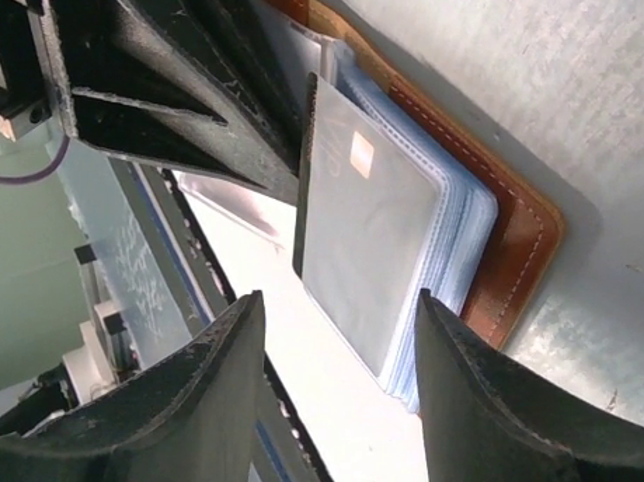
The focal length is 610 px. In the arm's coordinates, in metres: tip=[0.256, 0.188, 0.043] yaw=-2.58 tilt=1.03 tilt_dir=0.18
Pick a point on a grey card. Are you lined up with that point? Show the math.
Grey card: pixel (369, 212)
Going straight down, the gripper lands at: (406, 278)
Gap right in the image ~ -0.015 m
Gap up in the image ~ 0.013 m
Image right, in the arm's axes = (cos(yaw), sin(yaw)) = (cos(-2.58), sin(-2.58)) = (-0.846, -0.533)
Image up, in the arm's axes = (-sin(yaw), cos(yaw)) = (0.533, -0.846)
Move = gap right * image right + gap up * image up = -0.015 * (-0.846, -0.533) + 0.013 * (0.533, -0.846) = (0.020, -0.003) m
Goal = tip + move = (0.256, 0.188) + (0.020, -0.003) = (0.276, 0.185) m
Distance to move = sqrt(0.020**2 + (-0.003)**2) = 0.02022 m
Lined up (within 0.02 m)? 0.02022 >= 0.02, so no
